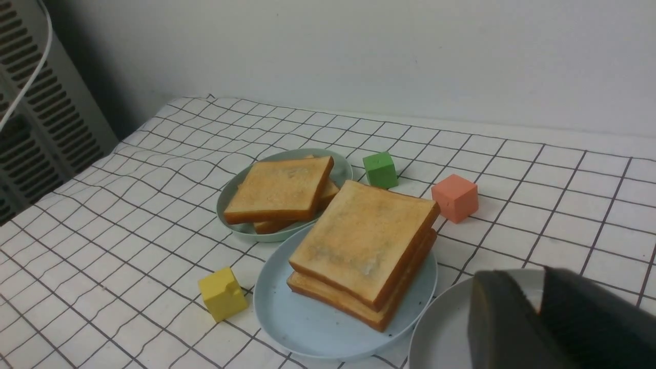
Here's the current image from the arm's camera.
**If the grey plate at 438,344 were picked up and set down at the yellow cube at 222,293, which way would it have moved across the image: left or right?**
left

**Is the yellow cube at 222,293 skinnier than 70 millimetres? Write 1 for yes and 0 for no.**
1

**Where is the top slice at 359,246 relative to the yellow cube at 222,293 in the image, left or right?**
right

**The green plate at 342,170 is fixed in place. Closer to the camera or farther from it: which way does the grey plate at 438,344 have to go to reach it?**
farther

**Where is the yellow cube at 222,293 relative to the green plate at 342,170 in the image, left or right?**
left

